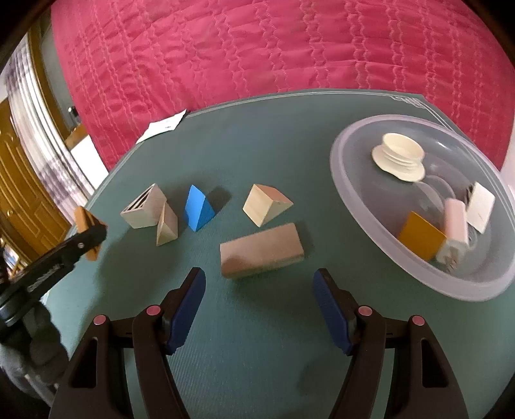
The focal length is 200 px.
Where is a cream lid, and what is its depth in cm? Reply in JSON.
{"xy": [399, 156], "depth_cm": 15.1}
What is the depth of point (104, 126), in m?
0.539
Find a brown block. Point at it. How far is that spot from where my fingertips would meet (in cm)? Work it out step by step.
Where the fingertips would meet: at (260, 272), depth ≈ 12.9 cm
Brown block: at (261, 251), depth ≈ 13.8 cm
Ahead = object depth − fingertip depth = 13.8 − 12.9 = 0.9 cm
Right of the fingertips ≈ 0.1 cm
Down from the fingertips ≈ -1.3 cm
Total distance = √(ahead² + right² + down²) = √(0.9² + 0.1² + (-1.3)²) = 1.6 cm
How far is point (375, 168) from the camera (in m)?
0.177
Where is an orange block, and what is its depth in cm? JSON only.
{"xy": [420, 240], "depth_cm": 9.6}
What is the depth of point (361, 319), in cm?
6.5
